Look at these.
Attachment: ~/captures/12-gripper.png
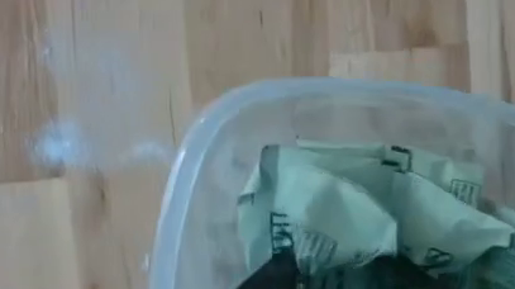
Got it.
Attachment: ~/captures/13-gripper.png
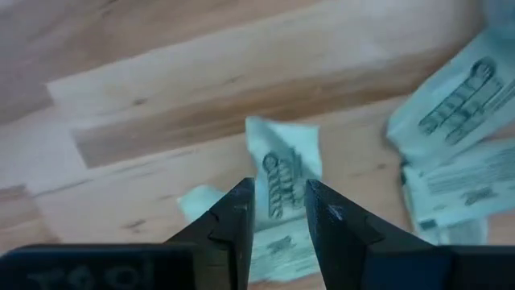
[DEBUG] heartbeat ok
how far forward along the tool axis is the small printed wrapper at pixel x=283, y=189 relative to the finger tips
1.0 centimetres
